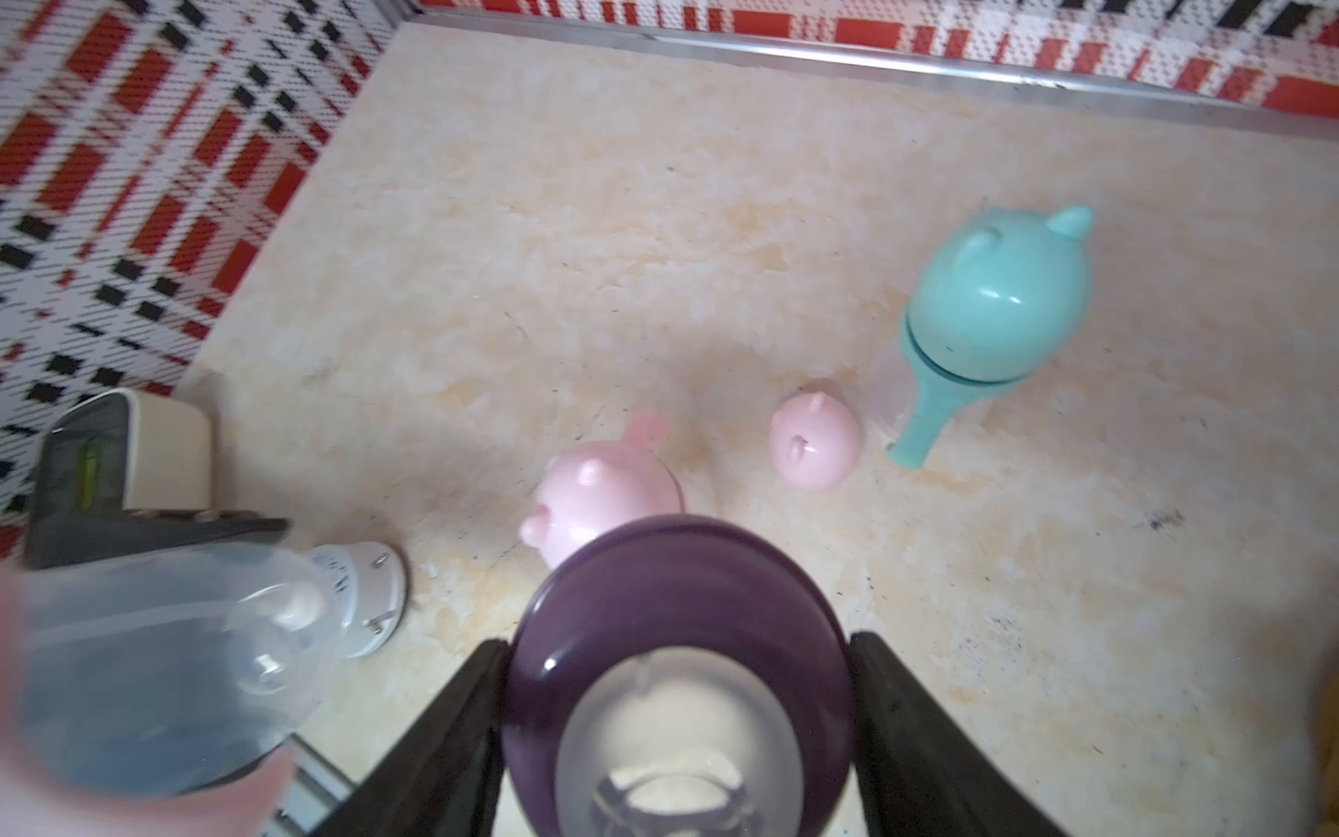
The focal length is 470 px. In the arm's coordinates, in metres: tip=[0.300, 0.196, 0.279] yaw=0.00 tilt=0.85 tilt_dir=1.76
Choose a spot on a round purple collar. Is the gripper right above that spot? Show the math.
Round purple collar: at (682, 572)
Where the gripper would land: (677, 679)
Offset right in the picture ≈ 0.004 m
Offset up in the picture ≈ 0.018 m
Picture right, in the arm's axes = (cos(yaw), sin(yaw)) = (cos(0.00), sin(0.00)) = (1.000, 0.000)
Picture up, in the arm's axes = (-sin(yaw), cos(yaw)) = (0.000, 1.000)
Move = offset right · picture right + offset up · picture up = 0.004 · (1.000, 0.000) + 0.018 · (0.000, 1.000) = (0.004, 0.018) m
Goal = tip + move = (0.300, 0.196) + (0.004, 0.018) = (0.304, 0.214) m
Length of the move = √(0.004² + 0.018²) = 0.018 m
Lined up (within 0.02 m)? 0.018 < 0.02, so yes
